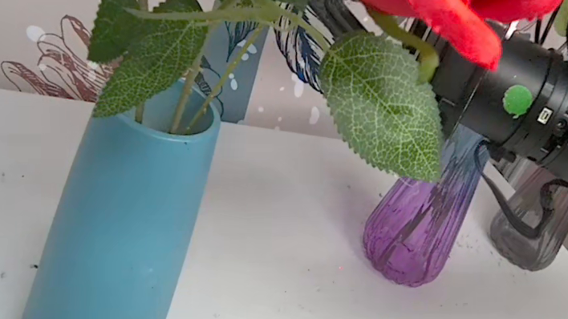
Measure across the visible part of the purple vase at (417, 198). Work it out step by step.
Physical span: about 8.7 cm
Opposite edges: (393, 187), (462, 221)
Apparent span = sqrt((462 - 393)^2 + (221 - 187)^2) = 77 px
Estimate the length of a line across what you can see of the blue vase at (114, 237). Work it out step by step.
Physical span: about 8.4 cm
Opposite edges: (54, 218), (184, 259)
Apparent span = sqrt((184 - 54)^2 + (259 - 218)^2) = 136 px
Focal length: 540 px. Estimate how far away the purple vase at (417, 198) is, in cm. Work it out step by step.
Depth = focal length * physical span / apparent span = 540 * 8.7 / 77 = 61.0 cm
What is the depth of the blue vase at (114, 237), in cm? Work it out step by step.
Depth = focal length * physical span / apparent span = 540 * 8.4 / 136 = 33.4 cm
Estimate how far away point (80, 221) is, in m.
0.333
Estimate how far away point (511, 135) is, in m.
0.296
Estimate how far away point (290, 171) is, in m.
0.746
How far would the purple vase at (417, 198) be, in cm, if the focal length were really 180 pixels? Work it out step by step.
Depth = focal length * physical span / apparent span = 180 * 8.7 / 77 = 20.3 cm
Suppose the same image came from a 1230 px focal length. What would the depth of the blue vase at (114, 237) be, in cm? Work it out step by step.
Depth = focal length * physical span / apparent span = 1230 * 8.4 / 136 = 76.0 cm
